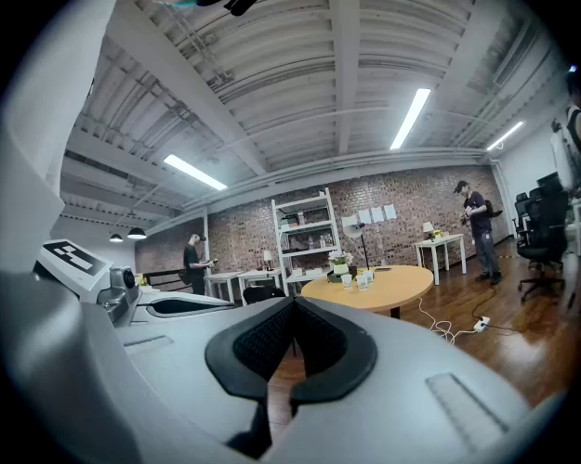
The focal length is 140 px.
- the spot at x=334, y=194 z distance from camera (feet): 8.9
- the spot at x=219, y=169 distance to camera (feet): 8.5
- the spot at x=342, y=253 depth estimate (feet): 3.7
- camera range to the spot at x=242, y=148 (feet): 5.9
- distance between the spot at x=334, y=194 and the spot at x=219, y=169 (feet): 7.9
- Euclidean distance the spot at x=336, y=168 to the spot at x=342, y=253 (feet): 6.8
